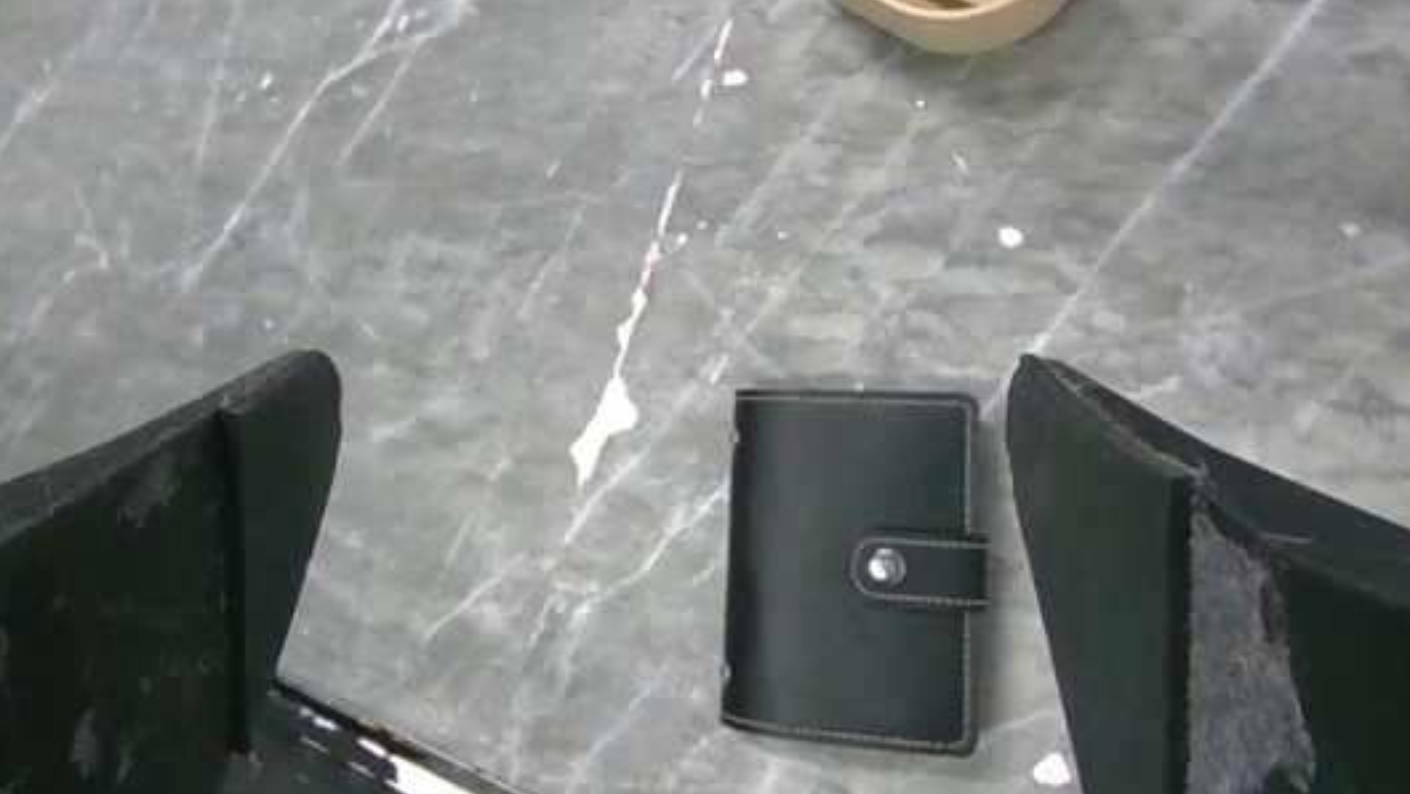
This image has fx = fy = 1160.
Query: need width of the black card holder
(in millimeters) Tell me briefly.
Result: It's about 79 millimeters across.
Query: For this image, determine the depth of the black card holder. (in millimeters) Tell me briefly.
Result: About 349 millimeters from the camera.
